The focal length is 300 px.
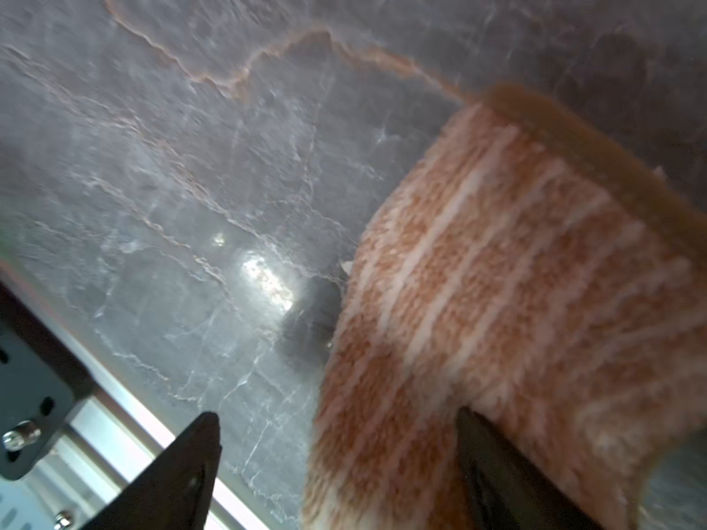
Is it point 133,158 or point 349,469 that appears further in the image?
point 133,158

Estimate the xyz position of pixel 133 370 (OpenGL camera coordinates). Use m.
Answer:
(-0.109, -0.048, -0.140)

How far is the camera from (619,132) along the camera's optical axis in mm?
111

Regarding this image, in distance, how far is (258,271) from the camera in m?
0.128

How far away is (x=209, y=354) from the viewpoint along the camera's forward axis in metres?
0.136

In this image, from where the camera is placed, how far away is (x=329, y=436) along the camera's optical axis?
10.5 centimetres

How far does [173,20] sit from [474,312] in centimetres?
15.6

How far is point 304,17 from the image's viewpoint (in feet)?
0.368

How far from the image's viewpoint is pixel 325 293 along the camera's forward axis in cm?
12.7

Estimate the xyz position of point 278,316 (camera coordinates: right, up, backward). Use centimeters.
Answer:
(-3.4, -2.1, -13.0)

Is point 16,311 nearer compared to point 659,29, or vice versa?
point 659,29

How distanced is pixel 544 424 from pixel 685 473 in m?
0.092

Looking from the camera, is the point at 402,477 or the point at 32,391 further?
the point at 32,391

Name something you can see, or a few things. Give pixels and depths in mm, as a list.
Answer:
- cloth (512,298): 91 mm

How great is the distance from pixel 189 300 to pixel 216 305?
0.014m

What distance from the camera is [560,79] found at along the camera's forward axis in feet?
0.359

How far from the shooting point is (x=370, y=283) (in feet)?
0.351

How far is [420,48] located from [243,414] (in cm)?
16.4
